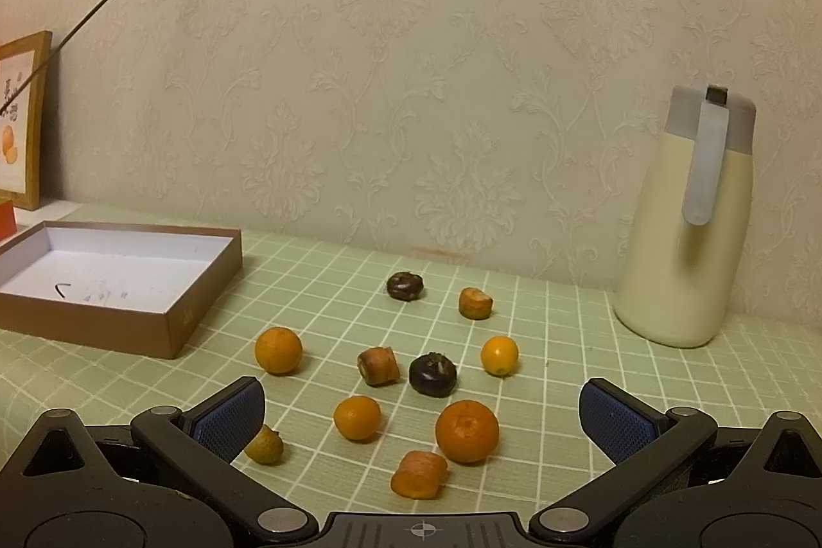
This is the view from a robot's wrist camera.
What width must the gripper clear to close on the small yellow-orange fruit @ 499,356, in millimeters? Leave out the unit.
34

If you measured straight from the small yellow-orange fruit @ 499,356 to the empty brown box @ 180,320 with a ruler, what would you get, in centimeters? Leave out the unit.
28.3

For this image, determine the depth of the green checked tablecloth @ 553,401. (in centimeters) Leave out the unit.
38.2

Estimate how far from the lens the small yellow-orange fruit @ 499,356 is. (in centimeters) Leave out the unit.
39.9

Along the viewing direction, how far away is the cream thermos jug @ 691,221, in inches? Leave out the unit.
14.9

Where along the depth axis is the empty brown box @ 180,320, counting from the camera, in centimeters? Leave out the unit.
38.9

